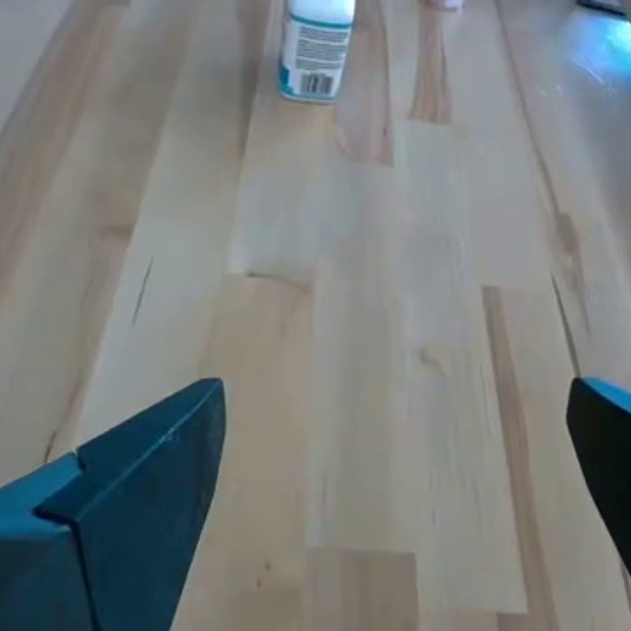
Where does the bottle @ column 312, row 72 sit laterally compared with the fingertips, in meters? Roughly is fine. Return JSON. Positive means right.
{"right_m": -0.04}
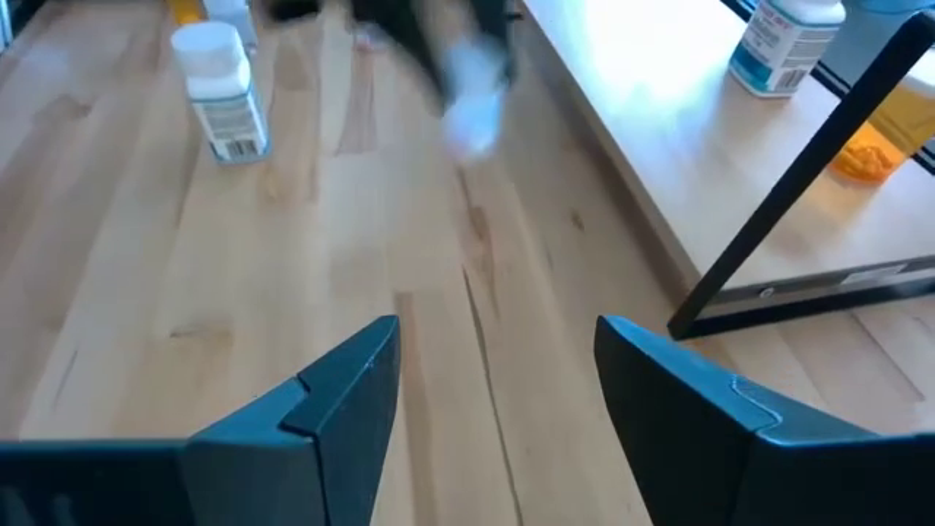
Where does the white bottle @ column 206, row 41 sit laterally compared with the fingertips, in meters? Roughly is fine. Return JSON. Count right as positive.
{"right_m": -0.17}
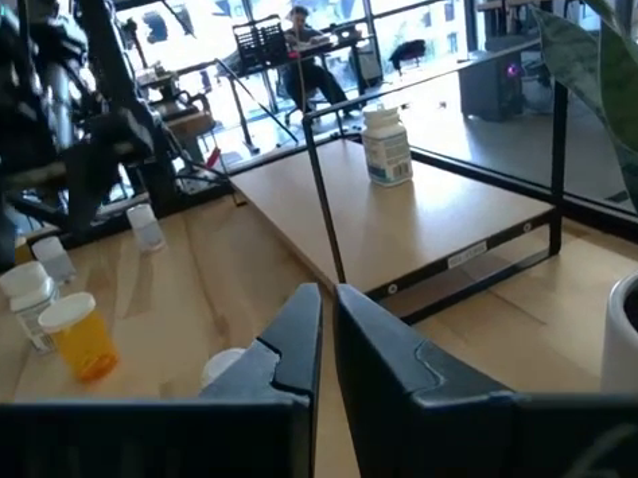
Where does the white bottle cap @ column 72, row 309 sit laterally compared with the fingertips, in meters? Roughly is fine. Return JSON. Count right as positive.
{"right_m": -0.20}
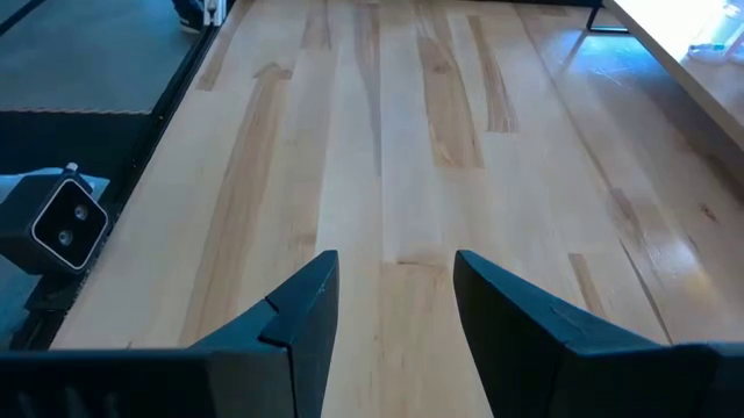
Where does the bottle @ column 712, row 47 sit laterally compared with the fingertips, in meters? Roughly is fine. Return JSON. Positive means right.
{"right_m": 0.31}
